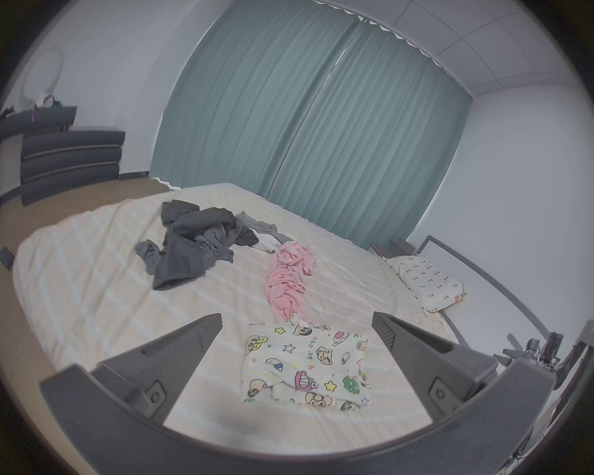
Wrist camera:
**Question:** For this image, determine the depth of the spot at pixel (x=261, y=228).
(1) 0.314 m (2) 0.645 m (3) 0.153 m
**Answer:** 2

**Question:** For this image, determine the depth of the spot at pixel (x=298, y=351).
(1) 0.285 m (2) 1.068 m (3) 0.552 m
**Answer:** 1

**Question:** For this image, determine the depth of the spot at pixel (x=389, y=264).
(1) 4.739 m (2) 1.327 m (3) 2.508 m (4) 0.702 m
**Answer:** 2

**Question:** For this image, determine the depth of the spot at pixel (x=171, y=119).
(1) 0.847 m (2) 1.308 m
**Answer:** 2

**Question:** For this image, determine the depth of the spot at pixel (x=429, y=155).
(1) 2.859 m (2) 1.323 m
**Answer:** 2

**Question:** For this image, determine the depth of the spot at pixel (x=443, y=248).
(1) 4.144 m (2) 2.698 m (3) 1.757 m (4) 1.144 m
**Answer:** 4

